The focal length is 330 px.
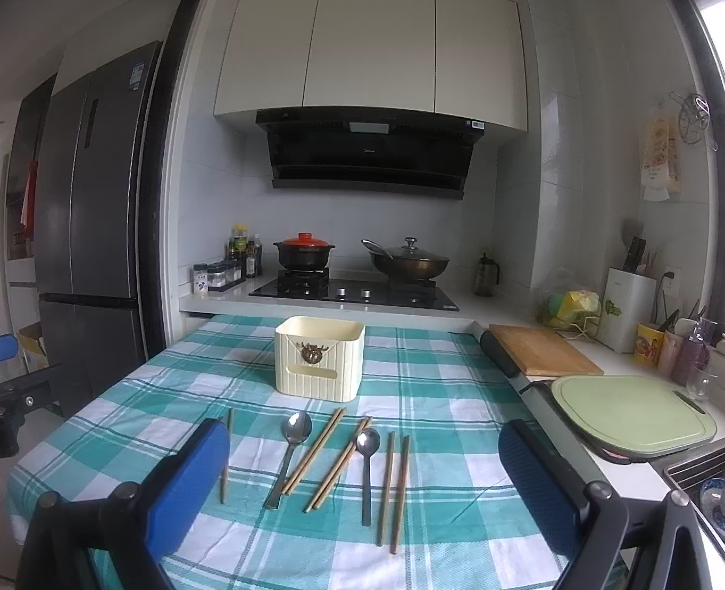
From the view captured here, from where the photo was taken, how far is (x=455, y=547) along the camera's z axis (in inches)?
10.81

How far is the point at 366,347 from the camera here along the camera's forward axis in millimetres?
879

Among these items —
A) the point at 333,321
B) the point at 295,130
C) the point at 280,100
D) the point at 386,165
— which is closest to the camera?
the point at 333,321

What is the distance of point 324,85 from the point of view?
3.523 feet

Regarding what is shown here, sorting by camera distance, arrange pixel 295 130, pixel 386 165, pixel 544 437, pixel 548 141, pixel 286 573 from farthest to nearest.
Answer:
pixel 386 165
pixel 295 130
pixel 548 141
pixel 544 437
pixel 286 573

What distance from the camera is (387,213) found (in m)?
1.54

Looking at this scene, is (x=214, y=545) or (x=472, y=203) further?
(x=472, y=203)

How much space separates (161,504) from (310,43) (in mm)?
1467

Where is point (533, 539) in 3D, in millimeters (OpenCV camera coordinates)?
(208, 287, 269)

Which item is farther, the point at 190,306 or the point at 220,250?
the point at 220,250

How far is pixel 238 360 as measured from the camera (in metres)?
0.73

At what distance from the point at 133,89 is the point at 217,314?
0.99 m

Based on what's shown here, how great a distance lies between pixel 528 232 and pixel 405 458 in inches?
39.16

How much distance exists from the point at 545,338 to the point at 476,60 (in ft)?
3.61

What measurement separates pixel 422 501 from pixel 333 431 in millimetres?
199

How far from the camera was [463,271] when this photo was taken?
1565 mm

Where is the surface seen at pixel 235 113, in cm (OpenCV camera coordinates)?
(-51.5, -75.4, 112.3)

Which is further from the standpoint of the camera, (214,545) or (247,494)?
(247,494)

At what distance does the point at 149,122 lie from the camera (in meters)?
0.86

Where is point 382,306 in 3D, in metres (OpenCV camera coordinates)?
(0.068, 0.040, 1.101)

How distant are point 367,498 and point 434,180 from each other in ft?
4.41

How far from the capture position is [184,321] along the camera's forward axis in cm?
107.9

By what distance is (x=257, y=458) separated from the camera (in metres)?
0.41
